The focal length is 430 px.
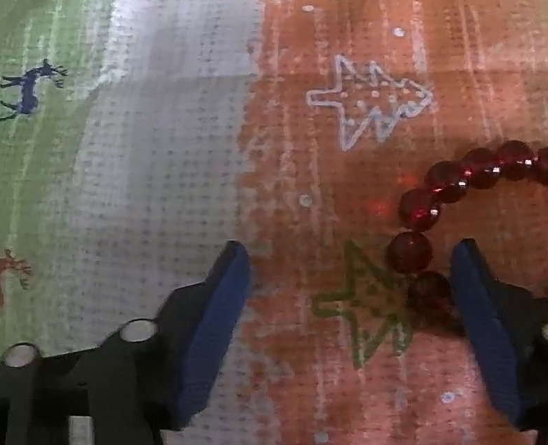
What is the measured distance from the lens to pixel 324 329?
0.12 metres

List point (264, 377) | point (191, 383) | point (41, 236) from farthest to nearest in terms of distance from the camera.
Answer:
point (41, 236), point (264, 377), point (191, 383)

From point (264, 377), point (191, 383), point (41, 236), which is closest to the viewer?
point (191, 383)

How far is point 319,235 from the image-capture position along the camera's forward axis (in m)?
0.13

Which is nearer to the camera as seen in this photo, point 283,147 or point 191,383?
point 191,383

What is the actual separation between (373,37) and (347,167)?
0.05m

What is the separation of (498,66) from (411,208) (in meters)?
0.07

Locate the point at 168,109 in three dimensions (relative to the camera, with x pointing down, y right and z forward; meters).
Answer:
(-0.039, -0.039, 0.148)

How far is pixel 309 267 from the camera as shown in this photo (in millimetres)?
129

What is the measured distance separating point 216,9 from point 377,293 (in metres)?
0.12

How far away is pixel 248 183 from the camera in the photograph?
137 mm

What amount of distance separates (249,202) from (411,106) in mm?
63

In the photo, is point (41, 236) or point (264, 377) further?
point (41, 236)

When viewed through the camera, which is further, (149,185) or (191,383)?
(149,185)

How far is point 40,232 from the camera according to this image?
5.63 inches

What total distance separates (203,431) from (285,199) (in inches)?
3.08

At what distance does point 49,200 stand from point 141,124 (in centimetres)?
4.6

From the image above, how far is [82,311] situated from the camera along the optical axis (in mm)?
134

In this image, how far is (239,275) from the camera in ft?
0.37

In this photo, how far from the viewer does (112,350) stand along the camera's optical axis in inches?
3.14

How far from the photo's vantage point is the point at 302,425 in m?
0.12

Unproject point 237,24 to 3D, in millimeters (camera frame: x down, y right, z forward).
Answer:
(-75, -16, 153)

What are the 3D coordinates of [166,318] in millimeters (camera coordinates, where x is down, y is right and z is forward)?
(21, -23, 89)
